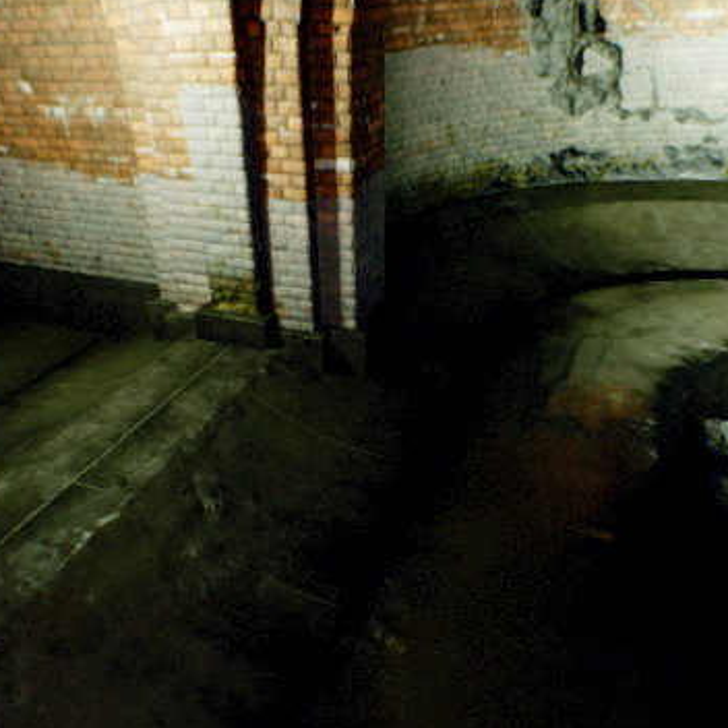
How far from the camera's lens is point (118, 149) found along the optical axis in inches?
216

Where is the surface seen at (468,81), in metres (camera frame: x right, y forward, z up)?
(1.09, 7.14, 3.00)

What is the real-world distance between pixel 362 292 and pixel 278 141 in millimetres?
1301

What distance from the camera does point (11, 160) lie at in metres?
5.95

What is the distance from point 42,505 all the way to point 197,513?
835 millimetres

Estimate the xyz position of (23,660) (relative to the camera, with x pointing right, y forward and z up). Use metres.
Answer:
(-1.49, 2.80, -1.29)

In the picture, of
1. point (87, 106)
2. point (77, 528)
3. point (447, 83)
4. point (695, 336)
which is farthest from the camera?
point (447, 83)

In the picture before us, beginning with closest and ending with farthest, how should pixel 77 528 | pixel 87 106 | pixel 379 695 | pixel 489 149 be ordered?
pixel 379 695
pixel 77 528
pixel 87 106
pixel 489 149

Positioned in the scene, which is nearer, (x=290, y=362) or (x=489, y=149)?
(x=290, y=362)

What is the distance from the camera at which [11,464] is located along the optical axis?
160 inches

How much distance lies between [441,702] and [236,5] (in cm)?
405

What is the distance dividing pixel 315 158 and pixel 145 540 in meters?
2.76

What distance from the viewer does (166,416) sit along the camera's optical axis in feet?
14.1

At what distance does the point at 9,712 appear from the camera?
264 cm

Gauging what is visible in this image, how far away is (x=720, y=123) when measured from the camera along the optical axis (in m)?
8.01

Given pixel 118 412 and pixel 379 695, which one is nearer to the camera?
pixel 379 695

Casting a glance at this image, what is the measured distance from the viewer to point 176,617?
3.22m

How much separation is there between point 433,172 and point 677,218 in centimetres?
317

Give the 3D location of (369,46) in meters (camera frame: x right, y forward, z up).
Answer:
(0.02, 4.47, 2.13)

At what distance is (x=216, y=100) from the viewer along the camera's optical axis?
4.35 metres

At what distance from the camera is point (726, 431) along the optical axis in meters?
4.70

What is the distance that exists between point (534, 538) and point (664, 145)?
616cm

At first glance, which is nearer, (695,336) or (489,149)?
(695,336)
